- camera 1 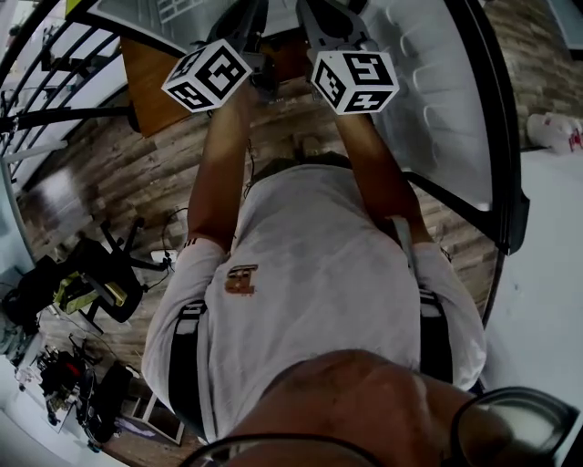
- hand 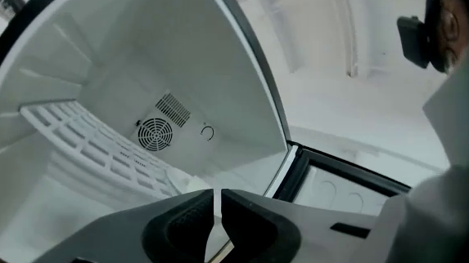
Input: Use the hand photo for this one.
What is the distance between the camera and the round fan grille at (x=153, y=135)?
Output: about 26.6 centimeters
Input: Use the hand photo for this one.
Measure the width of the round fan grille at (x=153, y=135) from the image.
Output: about 8.0 centimeters
